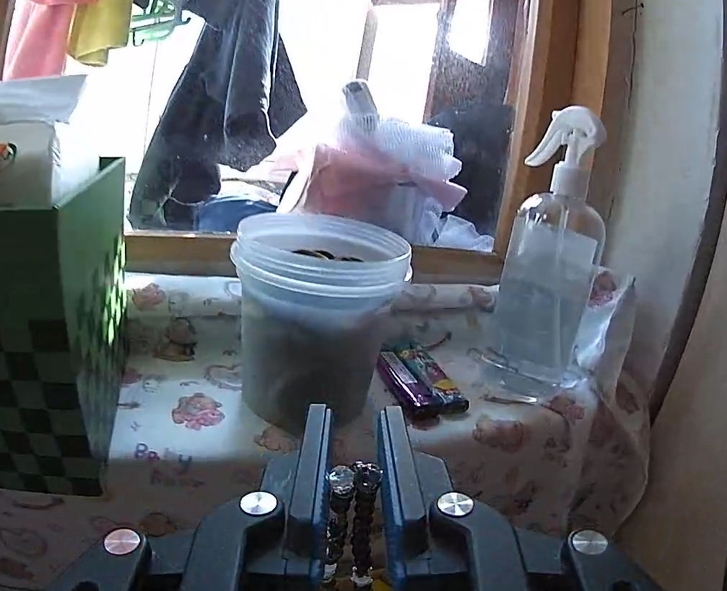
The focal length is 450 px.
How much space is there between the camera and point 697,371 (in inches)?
11.34

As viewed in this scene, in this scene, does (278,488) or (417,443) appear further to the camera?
(417,443)

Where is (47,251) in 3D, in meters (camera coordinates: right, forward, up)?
(-0.103, 0.117, 0.015)

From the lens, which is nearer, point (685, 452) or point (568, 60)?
point (685, 452)

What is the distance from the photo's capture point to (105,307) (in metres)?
0.194

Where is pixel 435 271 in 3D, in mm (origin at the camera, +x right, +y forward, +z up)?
(63, 383, 21)

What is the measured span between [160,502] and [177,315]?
0.423 feet

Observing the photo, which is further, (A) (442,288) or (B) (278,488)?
(A) (442,288)

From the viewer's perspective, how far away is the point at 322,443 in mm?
98

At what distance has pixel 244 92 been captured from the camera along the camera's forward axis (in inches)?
19.19

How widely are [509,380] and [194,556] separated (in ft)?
0.975

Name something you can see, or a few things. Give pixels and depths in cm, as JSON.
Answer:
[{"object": "spray bottle", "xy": [554, 270], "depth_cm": 29.9}, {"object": "plastic tub", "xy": [316, 321], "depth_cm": 21.6}]

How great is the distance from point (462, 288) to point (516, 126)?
0.179 meters

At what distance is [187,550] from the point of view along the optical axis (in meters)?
0.066

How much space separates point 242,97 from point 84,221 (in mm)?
404

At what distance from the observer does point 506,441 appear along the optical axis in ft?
0.891

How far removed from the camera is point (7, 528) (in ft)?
0.575

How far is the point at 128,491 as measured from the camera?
0.191 metres
